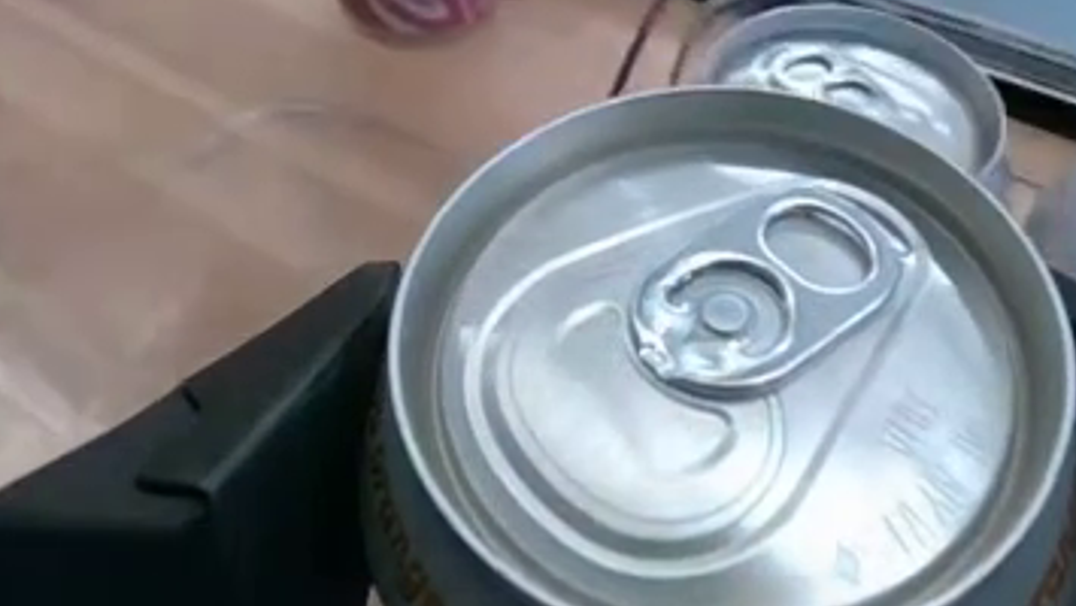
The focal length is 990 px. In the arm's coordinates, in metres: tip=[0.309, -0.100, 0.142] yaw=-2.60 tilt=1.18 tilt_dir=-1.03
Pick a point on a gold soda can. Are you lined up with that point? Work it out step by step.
Gold soda can: at (719, 362)
Going straight down, the gripper lands at: (742, 325)
Error right in the image ≈ -0.005 m
Error up in the image ≈ -0.020 m
Image right, in the arm's axes = (cos(yaw), sin(yaw)) = (cos(-2.60), sin(-2.60)) = (-0.857, -0.516)
Image up, in the arm's axes = (-sin(yaw), cos(yaw)) = (0.516, -0.857)
Move = error right × image right + error up × image up = -0.005 × (-0.857, -0.516) + (-0.020) × (0.516, -0.857) = (-0.006, 0.020) m
Goal = tip + move = (0.309, -0.100) + (-0.006, 0.020) = (0.303, -0.080) m
Distance to move = √((-0.006)² + 0.020²) = 0.021 m
Lined up (within 0.02 m)? 0.021 ≥ 0.02, so no
